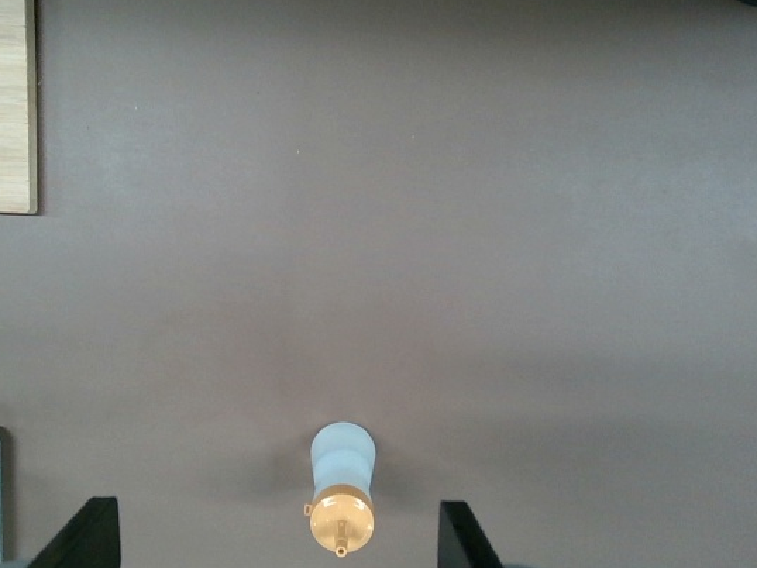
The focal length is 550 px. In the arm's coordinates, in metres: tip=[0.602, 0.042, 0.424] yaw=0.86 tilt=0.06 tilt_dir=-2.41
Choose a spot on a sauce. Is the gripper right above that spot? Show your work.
Sauce: pixel (341, 488)
Where the gripper would land: (327, 326)
Error right in the image: about 0.014 m
Error up in the image: about -0.121 m
Image right, in the arm's axes = (cos(yaw), sin(yaw)) = (cos(0.86), sin(0.86)) = (0.652, 0.758)
Image up, in the arm's axes = (-sin(yaw), cos(yaw)) = (-0.758, 0.652)
Move = error right * image right + error up * image up = 0.014 * (0.652, 0.758) + (-0.121) * (-0.758, 0.652) = (0.101, -0.068) m
Goal = tip + move = (0.602, 0.042) + (0.101, -0.068) = (0.703, -0.026) m
Length of the move = sqrt(0.101^2 + (-0.068)^2) = 0.122 m
Lined up (within 0.02 m)? 0.122 >= 0.02, so no
